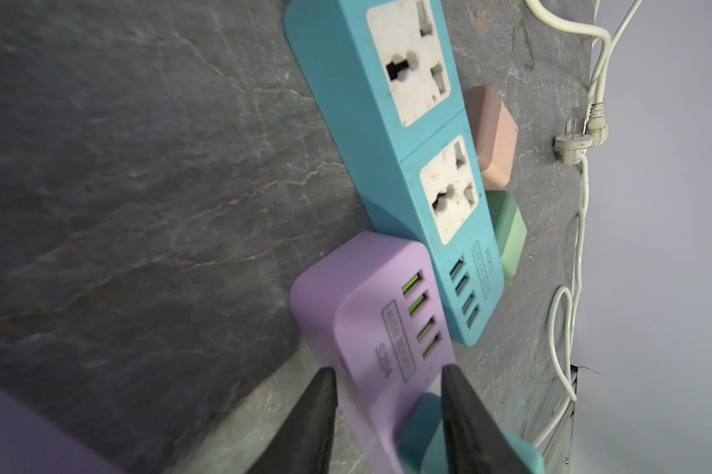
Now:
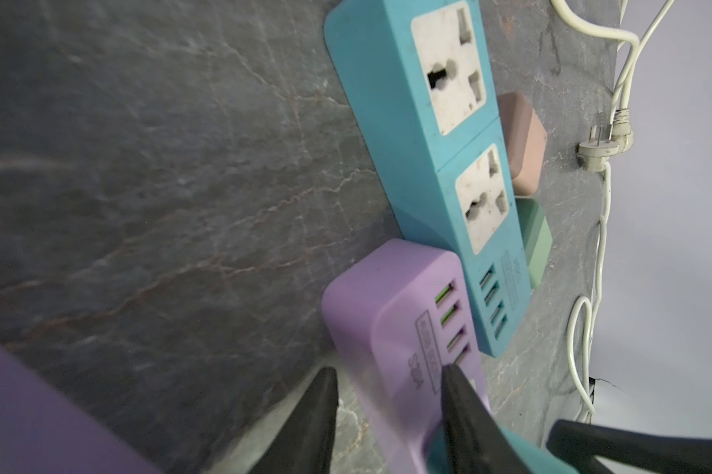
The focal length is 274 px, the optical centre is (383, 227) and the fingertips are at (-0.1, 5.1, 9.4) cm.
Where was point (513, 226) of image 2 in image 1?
[484, 217]
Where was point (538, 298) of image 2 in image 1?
[517, 289]
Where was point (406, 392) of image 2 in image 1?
[374, 381]
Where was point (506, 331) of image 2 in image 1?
[479, 320]
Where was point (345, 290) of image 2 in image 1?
[312, 283]
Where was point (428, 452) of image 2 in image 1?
[398, 440]
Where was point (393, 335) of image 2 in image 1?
[358, 325]
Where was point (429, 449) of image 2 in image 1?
[400, 437]
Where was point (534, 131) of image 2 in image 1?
[504, 124]
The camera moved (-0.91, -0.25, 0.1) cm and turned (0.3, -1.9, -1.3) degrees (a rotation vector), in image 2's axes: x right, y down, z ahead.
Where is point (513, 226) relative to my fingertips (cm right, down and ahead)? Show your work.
Match in image 1: (484, 217)
Lens distortion: small
Without the rotation = (484, 217) rotated by (-0.3, 1.9, 1.3) degrees = (495, 221)
Parallax in x = 495 − 513 = -18 px
Pixels from centre = 495 − 383 = 112 px
Depth = (focal length × move right − pixels from centre × move ahead) ÷ parallax = (274 × (-0.91) − 112 × 0.1) ÷ (-18) = (-249.34 − 11.2) ÷ (-18) = -260.54 ÷ (-18) = 14.5 cm
Right of the camera = (x − centre x) × depth ÷ focal length = (513 − 383) × 14.5 ÷ 274 = 6.9 cm
Down from the camera = (y − centre y) × depth ÷ focal length = (226 − 227) × 14.5 ÷ 274 = -0.1 cm
From the fingertips = (right, down, depth) − fingertips = (6.9, -0.1, 14.5) − (-0.1, 5.1, 9.4) = (7.0, -5.2, 5.1) cm
Between the fingers? no
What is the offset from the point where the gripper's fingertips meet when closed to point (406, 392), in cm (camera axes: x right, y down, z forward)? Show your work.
Match in image 1: (374, 381)
Lens distortion: small
Without the rotation = (374, 381) rotated by (-0.3, 1.9, 1.3) degrees = (380, 383)
Parallax in x = 380 − 406 = -26 px
Pixels from centre = 380 − 383 = -3 px
Depth = (focal length × move right − pixels from centre × move ahead) ÷ parallax = (274 × (-0.91) − (-3) × 0.1) ÷ (-26) = (-249.34 − (-0.3)) ÷ (-26) = -249.04 ÷ (-26) = 9.6 cm
Right of the camera ≈ 0.8 cm
Down from the camera ≈ 5.4 cm
From the fingertips = (right, down, depth) − fingertips = (0.8, 5.4, 9.6) − (-0.1, 5.1, 9.4) = (0.9, 0.3, 0.2) cm
Between the fingers? yes
